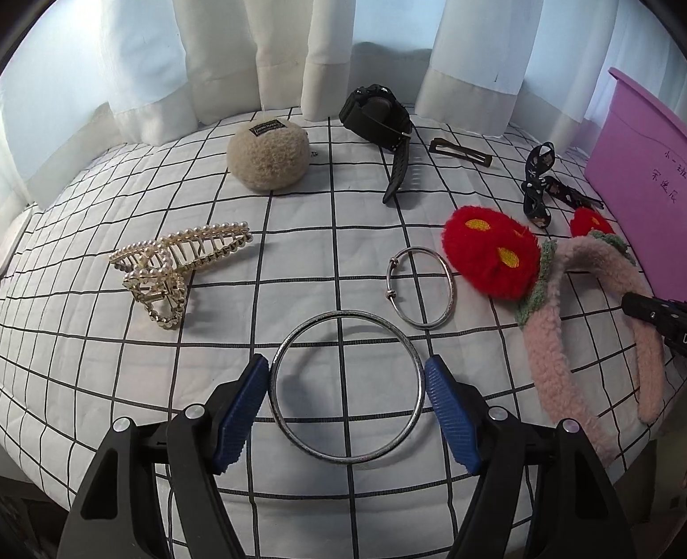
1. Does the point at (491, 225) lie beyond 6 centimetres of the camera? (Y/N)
Y
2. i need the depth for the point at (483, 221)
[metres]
0.139 metres
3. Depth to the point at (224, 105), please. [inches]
10.7 inches
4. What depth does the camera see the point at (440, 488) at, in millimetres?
95 millimetres
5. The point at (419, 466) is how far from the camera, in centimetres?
10.2 centimetres
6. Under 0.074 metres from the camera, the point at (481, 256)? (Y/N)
N
